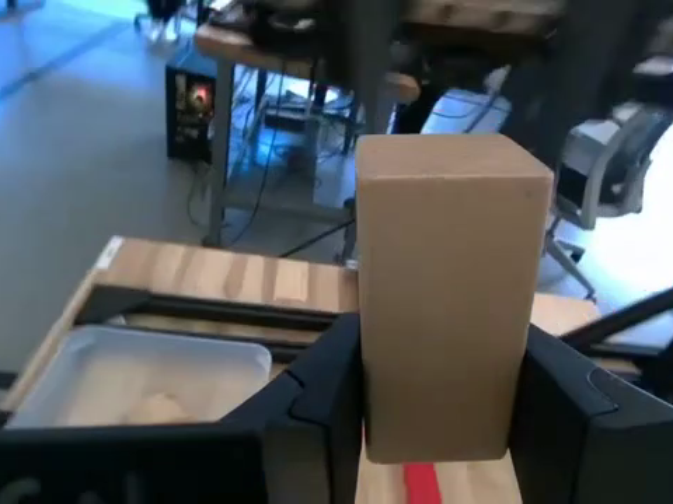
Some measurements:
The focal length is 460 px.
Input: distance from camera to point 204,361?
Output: 0.491 m.
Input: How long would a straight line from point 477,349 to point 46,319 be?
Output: 1.825 m.
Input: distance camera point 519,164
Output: 0.069 m.
